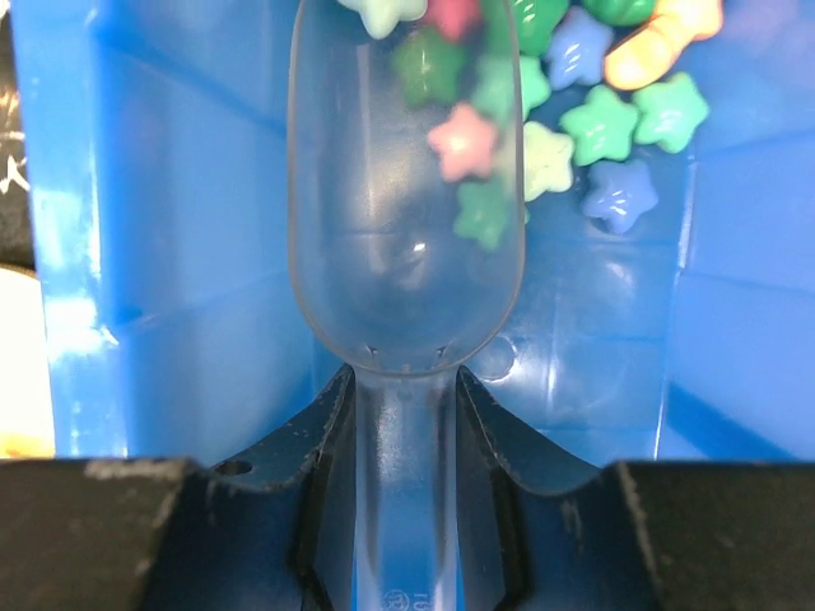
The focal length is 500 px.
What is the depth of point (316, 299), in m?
0.13
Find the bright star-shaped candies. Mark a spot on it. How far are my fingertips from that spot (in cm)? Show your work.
Where the fingertips would meet: at (406, 376), depth ≈ 14.9 cm
Bright star-shaped candies: at (599, 121), depth ≈ 16.5 cm
Ahead = object depth − fingertip depth = 16.5 − 14.9 = 1.6 cm
Right of the fingertips ≈ 6.4 cm
Down from the fingertips ≈ -8.3 cm
Straight-line distance = √(ahead² + right² + down²) = √(1.6² + 6.4² + (-8.3)²) = 10.6 cm
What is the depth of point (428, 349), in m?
0.13
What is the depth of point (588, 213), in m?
0.18
